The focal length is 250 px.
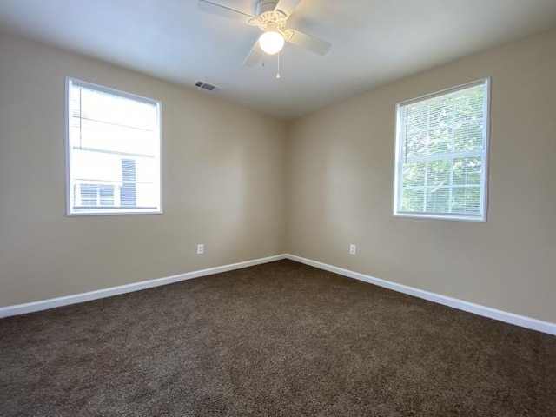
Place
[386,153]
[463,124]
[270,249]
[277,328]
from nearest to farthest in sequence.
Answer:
[277,328] < [463,124] < [386,153] < [270,249]

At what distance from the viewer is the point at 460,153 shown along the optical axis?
2559mm

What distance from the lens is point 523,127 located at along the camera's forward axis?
219 cm

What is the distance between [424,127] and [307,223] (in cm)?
213

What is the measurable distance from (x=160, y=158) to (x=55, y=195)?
1082 millimetres

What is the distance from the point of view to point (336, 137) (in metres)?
3.71

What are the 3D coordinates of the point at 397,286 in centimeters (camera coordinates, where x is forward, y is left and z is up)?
(302, -144, -93)

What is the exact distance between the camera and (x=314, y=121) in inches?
159

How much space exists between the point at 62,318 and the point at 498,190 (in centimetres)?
413

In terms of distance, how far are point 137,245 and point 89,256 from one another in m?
0.47

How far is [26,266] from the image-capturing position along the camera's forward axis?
2.34 m

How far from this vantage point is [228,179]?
3.77 metres

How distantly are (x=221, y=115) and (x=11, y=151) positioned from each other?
2251 millimetres

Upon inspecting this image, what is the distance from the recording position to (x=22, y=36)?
7.39ft

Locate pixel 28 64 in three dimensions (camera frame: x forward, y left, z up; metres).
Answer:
(2.31, 2.30, 1.32)

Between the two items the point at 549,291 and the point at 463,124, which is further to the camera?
the point at 463,124

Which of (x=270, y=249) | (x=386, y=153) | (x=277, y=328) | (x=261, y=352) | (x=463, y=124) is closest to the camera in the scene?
(x=261, y=352)

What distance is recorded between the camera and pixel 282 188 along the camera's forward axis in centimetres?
454

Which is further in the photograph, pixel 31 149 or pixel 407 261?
pixel 407 261

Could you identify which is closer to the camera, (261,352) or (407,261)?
(261,352)

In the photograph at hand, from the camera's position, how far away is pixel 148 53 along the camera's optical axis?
8.14 ft

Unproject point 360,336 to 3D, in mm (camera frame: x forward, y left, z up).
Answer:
(2027, -662, -1033)

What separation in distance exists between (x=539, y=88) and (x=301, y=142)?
2.83 m
